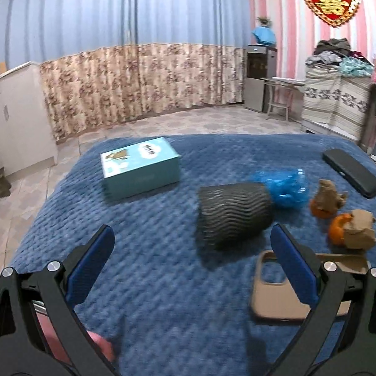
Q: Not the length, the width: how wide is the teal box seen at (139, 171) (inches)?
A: 4.4
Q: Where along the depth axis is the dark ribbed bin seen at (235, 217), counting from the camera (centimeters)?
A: 18.0
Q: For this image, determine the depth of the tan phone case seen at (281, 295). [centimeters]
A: 13.8
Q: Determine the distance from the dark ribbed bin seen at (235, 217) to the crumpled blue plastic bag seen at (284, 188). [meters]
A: 0.086
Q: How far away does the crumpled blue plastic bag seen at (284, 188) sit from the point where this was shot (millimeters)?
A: 218
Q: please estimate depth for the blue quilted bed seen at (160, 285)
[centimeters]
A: 16.0
